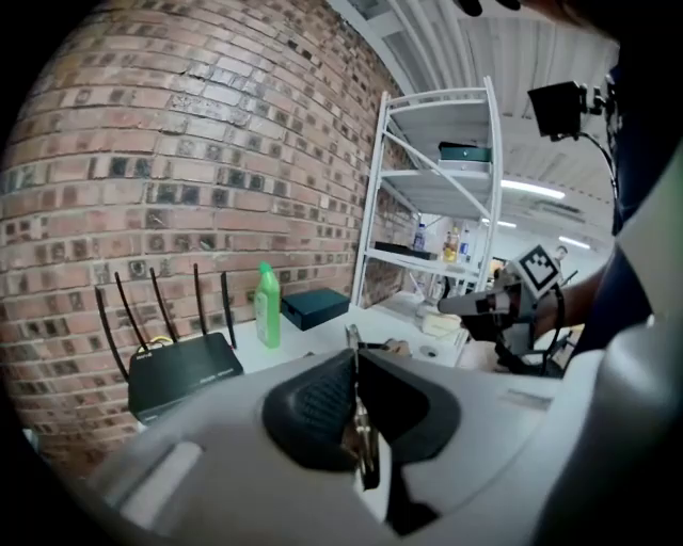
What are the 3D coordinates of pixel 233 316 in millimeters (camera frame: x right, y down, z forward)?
(-371, 147, 447)

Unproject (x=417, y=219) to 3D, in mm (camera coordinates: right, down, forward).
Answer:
(715, -531, 1514)

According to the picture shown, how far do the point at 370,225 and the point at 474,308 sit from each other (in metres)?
0.695

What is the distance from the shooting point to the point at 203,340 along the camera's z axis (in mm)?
297

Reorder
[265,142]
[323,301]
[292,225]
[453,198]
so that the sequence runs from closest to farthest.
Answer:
[265,142] < [292,225] < [323,301] < [453,198]

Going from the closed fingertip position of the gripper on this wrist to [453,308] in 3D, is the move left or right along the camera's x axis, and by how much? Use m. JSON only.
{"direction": "right", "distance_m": 0.153}

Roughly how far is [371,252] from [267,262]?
507 millimetres

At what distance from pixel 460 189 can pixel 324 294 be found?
0.701m

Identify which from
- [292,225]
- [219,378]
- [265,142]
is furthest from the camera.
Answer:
[292,225]

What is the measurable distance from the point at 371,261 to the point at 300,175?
686mm

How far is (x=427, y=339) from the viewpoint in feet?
1.770

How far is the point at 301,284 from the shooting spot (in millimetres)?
644

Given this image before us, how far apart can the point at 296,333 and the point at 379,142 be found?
0.961 metres

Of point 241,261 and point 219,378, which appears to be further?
point 241,261

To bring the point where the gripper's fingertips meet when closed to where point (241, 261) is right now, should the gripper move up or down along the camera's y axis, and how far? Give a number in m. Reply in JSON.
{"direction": "up", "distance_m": 0.082}

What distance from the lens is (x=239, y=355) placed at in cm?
34.0

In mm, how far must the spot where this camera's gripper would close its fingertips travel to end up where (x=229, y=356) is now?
342

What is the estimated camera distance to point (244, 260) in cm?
44.6

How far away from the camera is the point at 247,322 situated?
0.484m

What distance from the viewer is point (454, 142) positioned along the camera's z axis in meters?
0.768

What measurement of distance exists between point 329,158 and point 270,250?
44.0 cm

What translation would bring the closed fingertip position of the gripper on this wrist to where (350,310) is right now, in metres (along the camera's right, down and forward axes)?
(0.006, 0.123, 0.590)

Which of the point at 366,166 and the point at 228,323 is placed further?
the point at 366,166

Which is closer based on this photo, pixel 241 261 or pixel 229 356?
pixel 229 356

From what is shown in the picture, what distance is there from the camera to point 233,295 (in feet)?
1.437

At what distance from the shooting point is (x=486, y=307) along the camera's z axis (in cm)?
18.3

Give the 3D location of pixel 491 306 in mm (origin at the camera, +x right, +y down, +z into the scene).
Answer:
(202, 50, 178)
